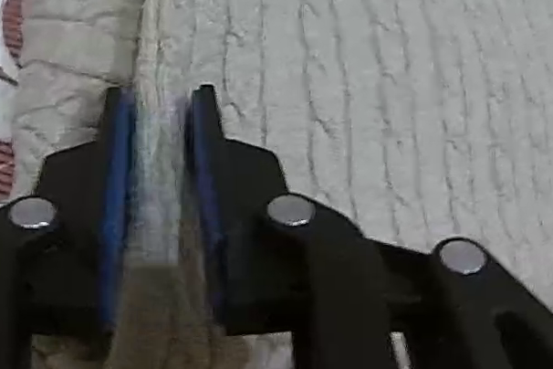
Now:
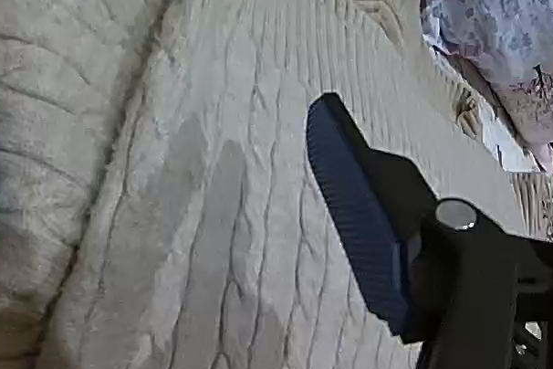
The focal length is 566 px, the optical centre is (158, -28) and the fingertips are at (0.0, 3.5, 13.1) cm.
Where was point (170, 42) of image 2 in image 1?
out of view
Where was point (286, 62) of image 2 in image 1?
out of view
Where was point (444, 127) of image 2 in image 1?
out of view
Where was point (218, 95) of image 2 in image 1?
out of view
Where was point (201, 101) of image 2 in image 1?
out of view
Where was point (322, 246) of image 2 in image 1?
[396, 24]
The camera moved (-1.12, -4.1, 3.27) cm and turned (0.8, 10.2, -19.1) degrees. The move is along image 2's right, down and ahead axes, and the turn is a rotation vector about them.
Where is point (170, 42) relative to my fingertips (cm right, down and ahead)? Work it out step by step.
Same point in image 1: out of view, so can't triangulate
Depth by eye ~ 13.5 cm
Right of the camera = (x - centre x) * depth / focal length = (170 - 158) * 13.5 / 566 = 0.3 cm
Down from the camera = (y - centre y) * depth / focal length = (42 - (-28)) * 13.5 / 566 = 1.7 cm
Offset = (right, down, depth) - fingertips = (0.3, 1.7, 13.5) - (0.0, 3.5, 13.1) = (0.3, -1.8, 0.4) cm
Is that point where the fingertips would close? maybe
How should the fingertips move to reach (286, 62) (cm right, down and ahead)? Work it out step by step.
Same point in image 1: out of view, so can't triangulate
Depth by eye ~ 17.9 cm
Right of the camera = (x - centre x) * depth / focal length = (286 - 158) * 17.9 / 566 = 4.0 cm
Down from the camera = (y - centre y) * depth / focal length = (62 - (-28)) * 17.9 / 566 = 2.8 cm
Offset = (right, down, depth) - fingertips = (4.0, 2.8, 17.9) - (0.0, 3.5, 13.1) = (4.0, -0.7, 4.8) cm
Is that point where the fingertips would close? no
